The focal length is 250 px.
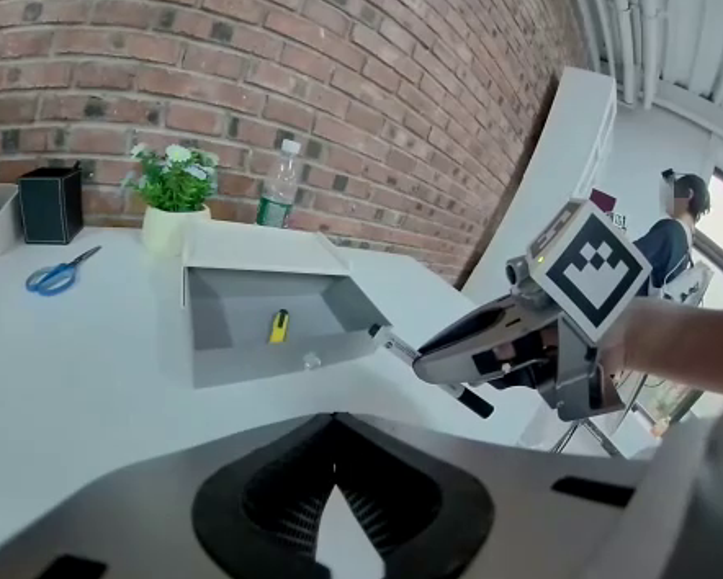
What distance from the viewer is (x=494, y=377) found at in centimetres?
18.1

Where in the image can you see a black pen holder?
(51, 201)

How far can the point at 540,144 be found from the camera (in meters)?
0.99

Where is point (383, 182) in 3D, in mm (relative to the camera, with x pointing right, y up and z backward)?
(70, 317, -704)

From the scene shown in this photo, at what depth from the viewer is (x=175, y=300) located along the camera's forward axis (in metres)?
0.28

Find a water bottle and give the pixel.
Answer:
(275,184)

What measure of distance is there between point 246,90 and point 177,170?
0.23 metres

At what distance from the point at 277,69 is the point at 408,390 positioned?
62.0cm

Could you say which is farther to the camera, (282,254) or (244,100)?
(244,100)

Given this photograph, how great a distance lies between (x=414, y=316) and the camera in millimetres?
510

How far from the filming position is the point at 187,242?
253mm

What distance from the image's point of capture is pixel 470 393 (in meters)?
0.23

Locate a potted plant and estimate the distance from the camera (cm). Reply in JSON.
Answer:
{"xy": [174, 192], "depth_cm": 31.2}

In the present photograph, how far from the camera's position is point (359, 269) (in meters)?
0.62

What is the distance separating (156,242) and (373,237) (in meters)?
0.63

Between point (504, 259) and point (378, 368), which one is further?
point (504, 259)

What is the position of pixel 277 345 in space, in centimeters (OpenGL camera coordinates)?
(-7.8, -5.3, -21.8)

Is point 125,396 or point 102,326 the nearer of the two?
point 125,396

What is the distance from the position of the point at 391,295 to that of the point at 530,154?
1280 mm

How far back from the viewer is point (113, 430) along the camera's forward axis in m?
0.12
